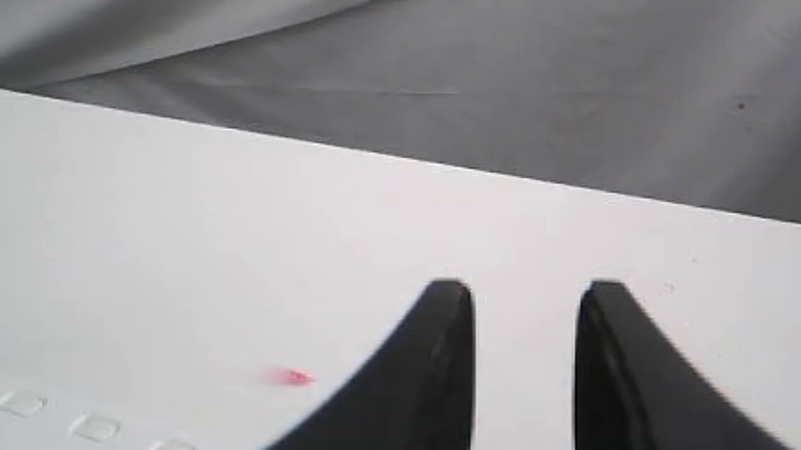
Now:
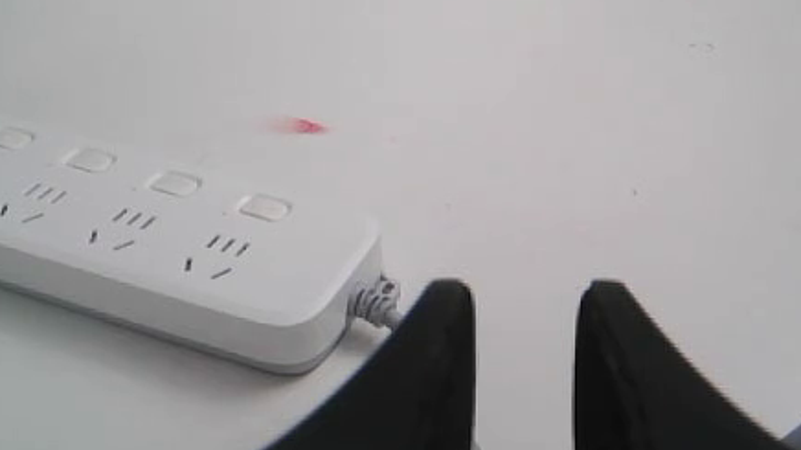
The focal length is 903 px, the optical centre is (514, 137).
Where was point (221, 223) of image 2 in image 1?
out of view
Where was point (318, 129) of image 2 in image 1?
[306, 380]
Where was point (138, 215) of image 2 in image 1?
out of view
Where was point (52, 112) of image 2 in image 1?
[58, 363]
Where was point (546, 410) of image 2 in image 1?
out of view
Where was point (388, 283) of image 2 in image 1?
out of view
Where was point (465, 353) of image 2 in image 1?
on the gripper
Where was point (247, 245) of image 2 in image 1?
out of view
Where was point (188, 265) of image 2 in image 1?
out of view
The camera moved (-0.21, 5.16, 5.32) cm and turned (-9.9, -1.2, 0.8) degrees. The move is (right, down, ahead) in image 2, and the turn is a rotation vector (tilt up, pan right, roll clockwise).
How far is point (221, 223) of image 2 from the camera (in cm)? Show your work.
In image 1: out of view, so can't triangulate
Depth by eye ≈ 35.6 cm
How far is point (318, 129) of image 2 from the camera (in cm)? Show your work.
In image 1: (306, 380)
Lens distortion: small
With the camera's turn undone = (306, 380) rotated by (9.9, 1.2, -0.8) degrees = (334, 220)
Shift in y = 220 − 129 = 91 px
Pixels from centre = 220 − 137 = 83 px
Depth = (focal length × move down − pixels from centre × move ahead) ÷ shift = (903 × 5.16 − 83 × 5.32) ÷ 91 = (4659.48 − 441.56) ÷ 91 = 4217.92 ÷ 91 = 46.4 cm
